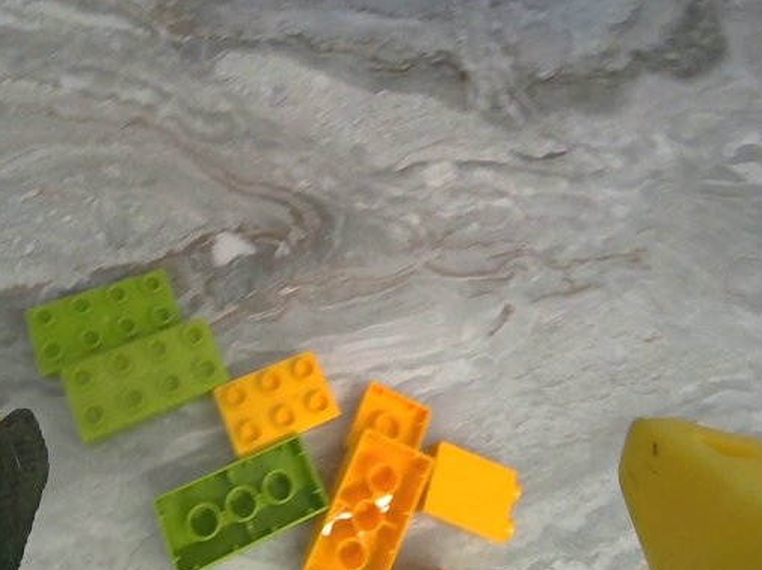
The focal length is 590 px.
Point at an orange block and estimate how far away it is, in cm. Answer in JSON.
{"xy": [382, 477], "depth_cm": 24.9}
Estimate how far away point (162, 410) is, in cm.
24.9
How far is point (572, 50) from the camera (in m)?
0.42
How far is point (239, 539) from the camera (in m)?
0.23
